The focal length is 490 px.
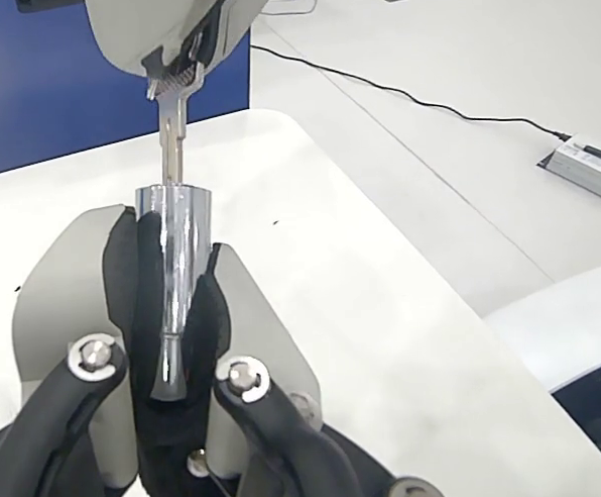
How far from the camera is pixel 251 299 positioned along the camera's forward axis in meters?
0.110

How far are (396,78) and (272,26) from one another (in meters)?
0.657

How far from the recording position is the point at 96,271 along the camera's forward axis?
0.093 meters

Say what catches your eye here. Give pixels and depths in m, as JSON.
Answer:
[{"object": "lock", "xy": [177, 277], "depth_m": 0.108}, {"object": "key", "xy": [169, 135], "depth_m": 0.124}]

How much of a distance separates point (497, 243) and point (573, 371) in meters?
0.733

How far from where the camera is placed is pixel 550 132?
1743 mm

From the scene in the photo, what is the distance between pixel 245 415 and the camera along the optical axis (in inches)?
3.21

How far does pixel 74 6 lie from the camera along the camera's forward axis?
0.491 metres

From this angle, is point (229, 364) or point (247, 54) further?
point (247, 54)

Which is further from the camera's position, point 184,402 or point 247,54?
point 247,54

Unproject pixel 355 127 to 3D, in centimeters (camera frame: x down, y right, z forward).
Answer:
(-40.0, 17.7, 170.3)

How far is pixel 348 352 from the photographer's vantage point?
392 mm

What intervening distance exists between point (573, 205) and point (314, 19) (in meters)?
1.366

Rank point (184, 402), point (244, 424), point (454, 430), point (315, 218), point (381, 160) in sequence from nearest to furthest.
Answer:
1. point (244, 424)
2. point (184, 402)
3. point (454, 430)
4. point (315, 218)
5. point (381, 160)

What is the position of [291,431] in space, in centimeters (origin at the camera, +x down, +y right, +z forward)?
(3.0, -0.1, 8.1)

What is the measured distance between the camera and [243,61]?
0.643m

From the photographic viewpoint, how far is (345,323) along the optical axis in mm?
411

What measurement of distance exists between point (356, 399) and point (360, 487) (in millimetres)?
295
